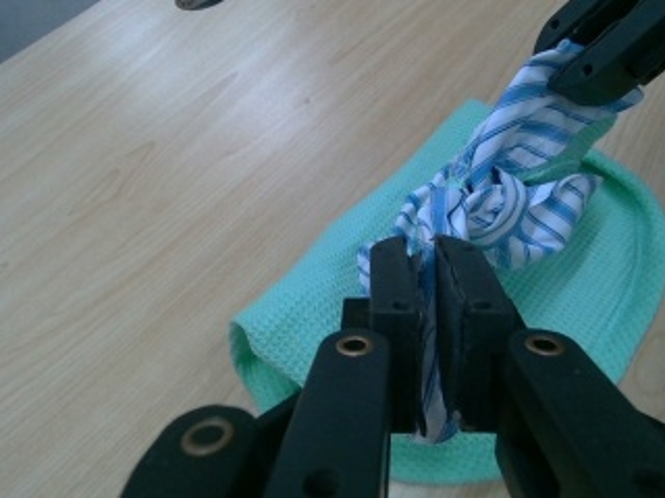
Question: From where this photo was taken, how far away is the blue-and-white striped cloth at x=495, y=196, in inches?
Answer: Its depth is about 5.3 in.

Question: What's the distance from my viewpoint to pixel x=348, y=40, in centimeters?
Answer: About 29.8 cm.

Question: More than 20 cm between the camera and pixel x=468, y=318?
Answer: nope

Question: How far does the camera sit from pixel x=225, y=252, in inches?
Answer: Roughly 8.8 in from the viewpoint.

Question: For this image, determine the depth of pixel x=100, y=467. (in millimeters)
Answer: Its depth is about 181 mm.

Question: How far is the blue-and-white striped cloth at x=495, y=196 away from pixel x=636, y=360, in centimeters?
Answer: Estimated: 8.8 cm.

